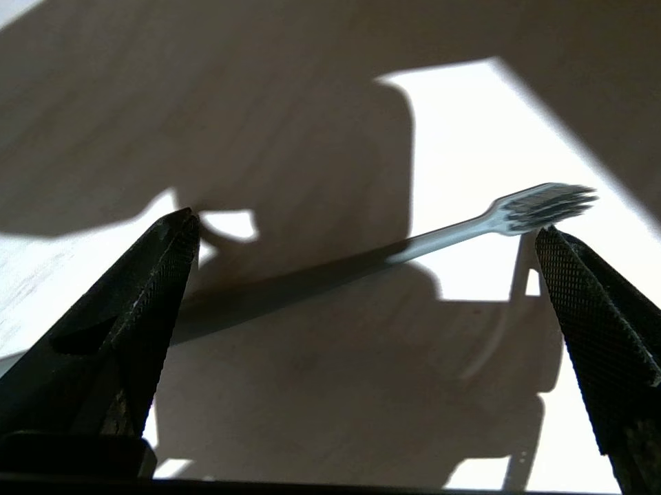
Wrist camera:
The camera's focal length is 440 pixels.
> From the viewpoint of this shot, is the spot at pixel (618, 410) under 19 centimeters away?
yes
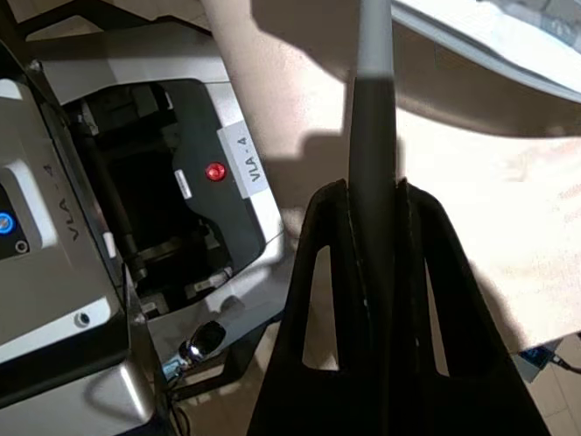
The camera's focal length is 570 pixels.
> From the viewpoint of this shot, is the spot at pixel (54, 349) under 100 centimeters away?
yes
